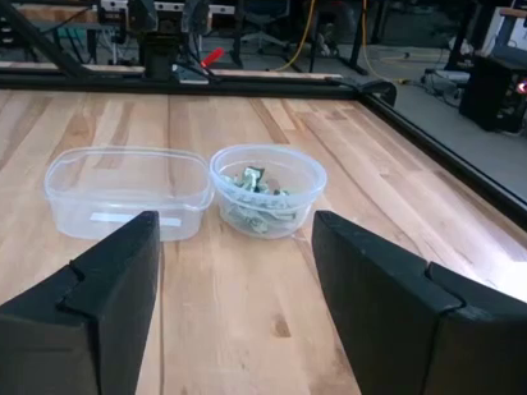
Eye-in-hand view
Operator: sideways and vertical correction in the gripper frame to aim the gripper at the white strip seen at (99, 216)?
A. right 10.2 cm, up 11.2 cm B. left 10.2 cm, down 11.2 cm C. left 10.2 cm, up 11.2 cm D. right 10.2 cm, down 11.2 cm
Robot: B
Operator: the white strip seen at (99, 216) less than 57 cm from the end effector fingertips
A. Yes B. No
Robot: A
